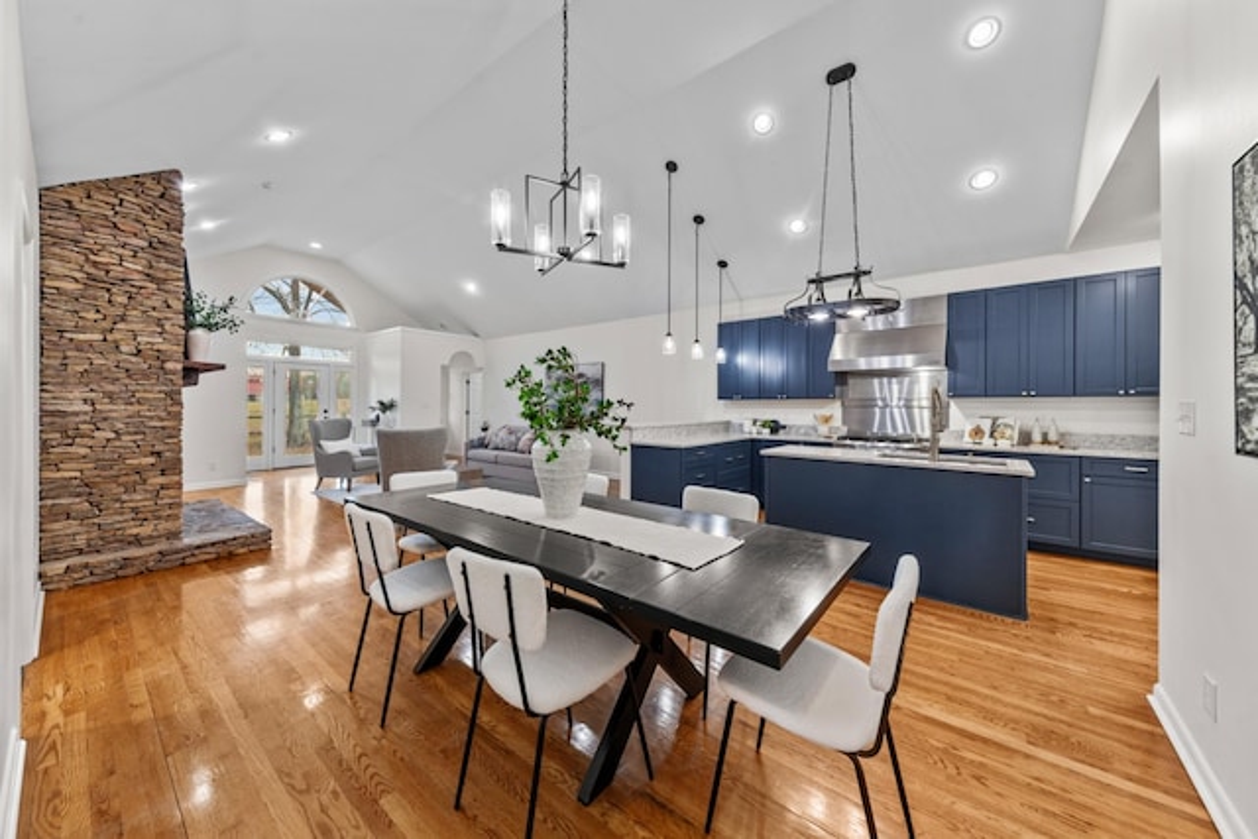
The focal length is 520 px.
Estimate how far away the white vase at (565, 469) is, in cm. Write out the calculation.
Edge pixels: (558, 433), (558, 519)
True size ≈ 36.4 cm
Size in pixels = 519 − 433 = 86 px
Distance from the camera = focal length × true size / size in pixels = 520 × 36.4 / 86 = 220.1 cm
